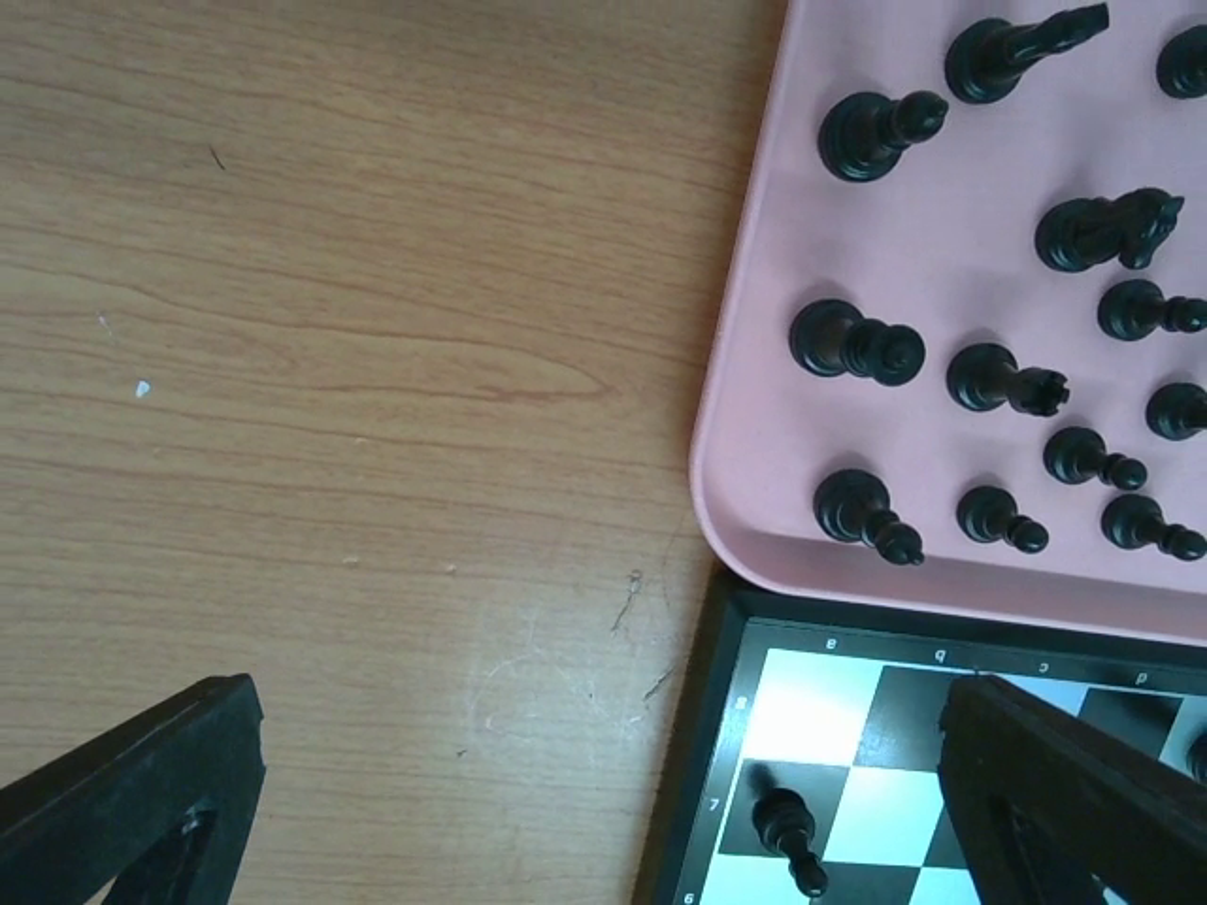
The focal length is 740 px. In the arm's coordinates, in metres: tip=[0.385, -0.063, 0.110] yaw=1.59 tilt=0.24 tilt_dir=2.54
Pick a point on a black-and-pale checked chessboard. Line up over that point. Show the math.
Black-and-pale checked chessboard: at (832, 698)
Spot straight below the gripper: (548, 502)
Gap right in the picture ≈ 0.072 m
Gap up in the picture ≈ -0.052 m
Picture right, in the arm's axes = (cos(yaw), sin(yaw)) = (cos(1.59), sin(1.59)) = (-0.019, 1.000)
Picture up, in the arm's axes = (-sin(yaw), cos(yaw)) = (-1.000, -0.019)
Move = gap right * picture right + gap up * picture up = 0.072 * (-0.019, 1.000) + (-0.052) * (-1.000, -0.019) = (0.051, 0.073) m
Goal = tip + move = (0.385, -0.063) + (0.051, 0.073) = (0.436, 0.010) m
Distance to move = sqrt(0.051^2 + 0.073^2) = 0.089 m
Lined up before moving (within 0.02 m)? 0.089 >= 0.02, so no
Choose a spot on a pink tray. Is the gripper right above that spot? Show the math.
Pink tray: at (925, 246)
Spot straight below the gripper: (548, 502)
Gap right in the picture ≈ 0.092 m
Gap up in the picture ≈ 0.063 m
Picture right, in the arm's axes = (cos(yaw), sin(yaw)) = (cos(1.59), sin(1.59)) = (-0.019, 1.000)
Picture up, in the arm's axes = (-sin(yaw), cos(yaw)) = (-1.000, -0.019)
Move = gap right * picture right + gap up * picture up = 0.092 * (-0.019, 1.000) + 0.063 * (-1.000, -0.019) = (-0.065, 0.091) m
Goal = tip + move = (0.385, -0.063) + (-0.065, 0.091) = (0.320, 0.028) m
Distance to move = sqrt((-0.065)^2 + 0.091^2) = 0.112 m
Lined up (within 0.02 m)? 0.112 >= 0.02, so no
